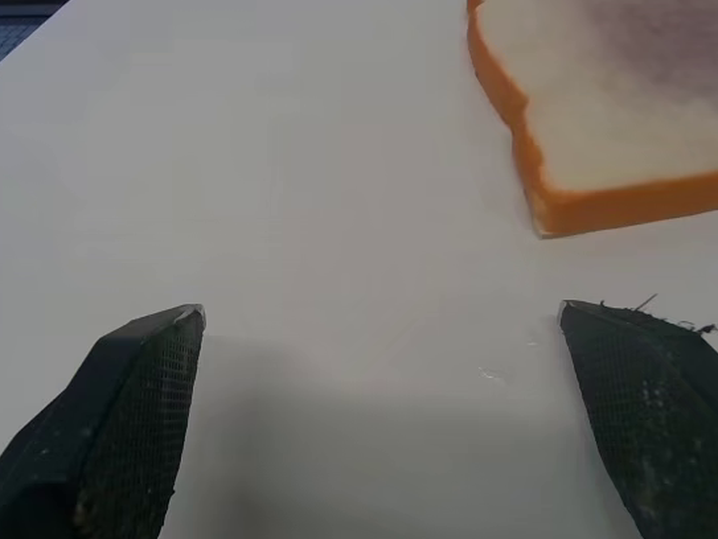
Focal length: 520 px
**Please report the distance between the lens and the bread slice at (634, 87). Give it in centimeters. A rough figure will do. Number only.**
13

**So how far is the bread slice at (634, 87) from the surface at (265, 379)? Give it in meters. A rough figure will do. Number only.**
0.11

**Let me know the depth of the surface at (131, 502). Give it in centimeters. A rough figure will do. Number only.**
7

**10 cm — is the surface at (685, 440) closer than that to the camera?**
yes

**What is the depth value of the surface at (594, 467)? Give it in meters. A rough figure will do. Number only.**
0.09

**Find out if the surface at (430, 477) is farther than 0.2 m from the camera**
no

